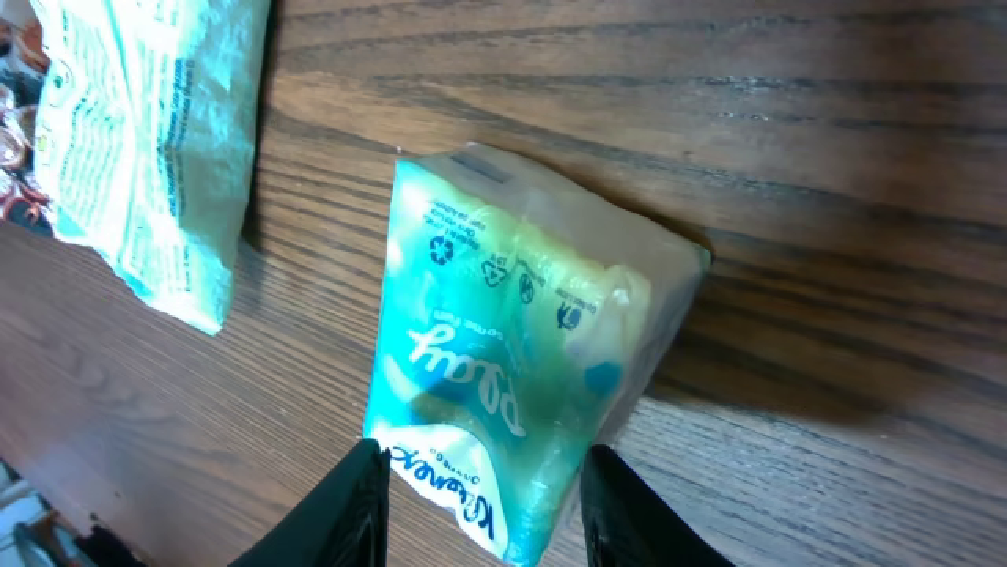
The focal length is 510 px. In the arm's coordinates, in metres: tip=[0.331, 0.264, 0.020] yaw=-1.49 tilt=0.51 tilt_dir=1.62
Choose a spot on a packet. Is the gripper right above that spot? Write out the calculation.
Packet: at (537, 296)
Going straight down, the gripper lands at: (498, 468)
Offset right in the image ≈ 0.006 m
Offset up in the image ≈ 0.037 m
Image right, in the arm's axes = (cos(yaw), sin(yaw)) = (cos(-1.49), sin(-1.49)) = (0.081, -0.997)
Image up, in the arm's axes = (-sin(yaw), cos(yaw)) = (0.997, 0.081)
Move = offset right × image right + offset up × image up = 0.006 × (0.081, -0.997) + 0.037 × (0.997, 0.081) = (0.037, -0.003) m
Goal = tip + move = (0.331, 0.264) + (0.037, -0.003) = (0.368, 0.261) m
Distance to move = √(0.037² + (-0.003)²) = 0.037 m
Lined up (within 0.02 m)? 0.037 ≥ 0.02, so no
